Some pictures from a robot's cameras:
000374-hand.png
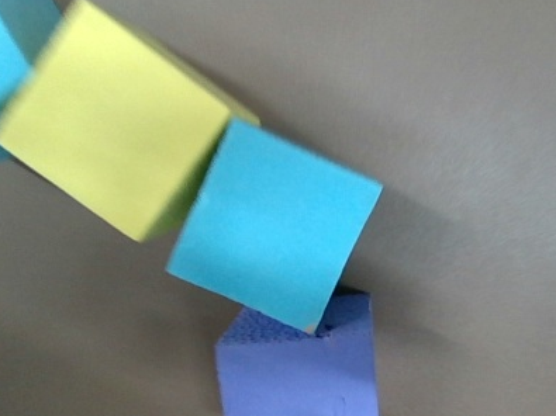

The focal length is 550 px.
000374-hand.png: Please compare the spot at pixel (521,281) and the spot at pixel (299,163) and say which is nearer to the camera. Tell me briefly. I'd say the spot at pixel (299,163).
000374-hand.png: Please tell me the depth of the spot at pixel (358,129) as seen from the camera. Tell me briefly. I'd say 24.4 centimetres.
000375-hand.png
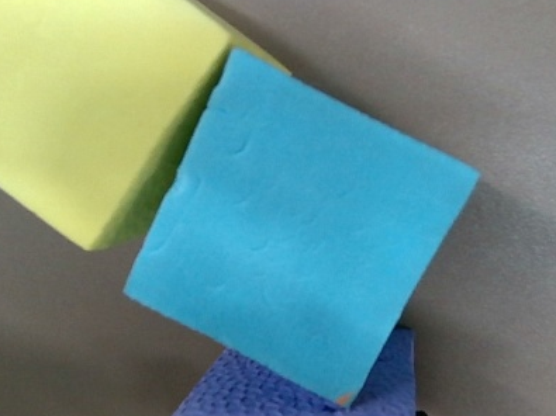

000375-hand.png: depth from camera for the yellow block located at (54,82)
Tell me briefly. Approximately 12.5 centimetres.
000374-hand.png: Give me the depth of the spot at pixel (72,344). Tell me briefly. Maybe 27.3 centimetres.
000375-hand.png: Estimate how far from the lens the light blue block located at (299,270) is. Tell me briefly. Depth: 11.9 centimetres.
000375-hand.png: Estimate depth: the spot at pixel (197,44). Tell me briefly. I'd say 11.8 centimetres.
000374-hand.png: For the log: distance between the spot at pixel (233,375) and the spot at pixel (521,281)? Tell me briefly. About 13.6 centimetres.
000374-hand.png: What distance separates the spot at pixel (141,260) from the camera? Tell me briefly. I'd say 26.4 centimetres.
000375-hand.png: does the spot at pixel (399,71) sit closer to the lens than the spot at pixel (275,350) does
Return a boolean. False
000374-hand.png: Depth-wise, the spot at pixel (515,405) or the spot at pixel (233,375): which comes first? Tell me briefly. the spot at pixel (233,375)
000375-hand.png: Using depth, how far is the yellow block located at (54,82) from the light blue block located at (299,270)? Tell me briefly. My estimate is 6.7 centimetres.
